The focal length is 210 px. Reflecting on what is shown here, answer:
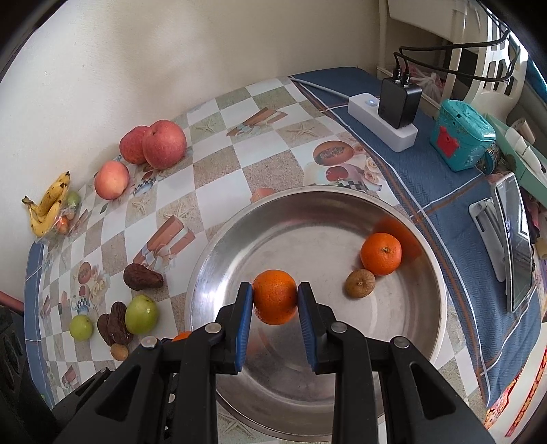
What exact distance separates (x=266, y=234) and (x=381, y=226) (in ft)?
0.383

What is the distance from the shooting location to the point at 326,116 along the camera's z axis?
0.925ft

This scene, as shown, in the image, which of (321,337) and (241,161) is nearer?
(321,337)

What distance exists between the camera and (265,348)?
0.583ft

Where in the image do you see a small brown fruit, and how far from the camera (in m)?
(359, 283), 0.163 m

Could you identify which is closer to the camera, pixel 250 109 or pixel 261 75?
pixel 250 109

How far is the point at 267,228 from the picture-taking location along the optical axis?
214mm

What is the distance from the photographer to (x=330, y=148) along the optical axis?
9.58 inches

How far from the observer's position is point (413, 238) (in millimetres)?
162

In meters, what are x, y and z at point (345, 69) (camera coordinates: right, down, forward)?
(0.175, -0.394, 0.363)

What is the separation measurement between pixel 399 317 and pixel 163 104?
0.535 meters

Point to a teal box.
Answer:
(461, 136)

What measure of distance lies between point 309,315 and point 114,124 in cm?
52.1

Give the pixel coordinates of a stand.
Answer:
(489, 234)

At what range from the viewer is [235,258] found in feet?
0.686

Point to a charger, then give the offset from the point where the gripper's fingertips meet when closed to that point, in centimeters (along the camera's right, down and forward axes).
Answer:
(400, 102), offset (15.6, -19.9, 5.5)

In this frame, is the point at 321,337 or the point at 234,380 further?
the point at 234,380

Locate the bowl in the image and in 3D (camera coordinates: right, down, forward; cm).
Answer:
[204,273], at (-6.4, 3.6, 18.9)

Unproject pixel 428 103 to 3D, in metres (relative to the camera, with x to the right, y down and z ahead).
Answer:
(0.326, -0.274, 0.281)

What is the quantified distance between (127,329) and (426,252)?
1.064 ft

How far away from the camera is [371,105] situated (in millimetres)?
249

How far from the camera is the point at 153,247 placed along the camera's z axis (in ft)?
0.799
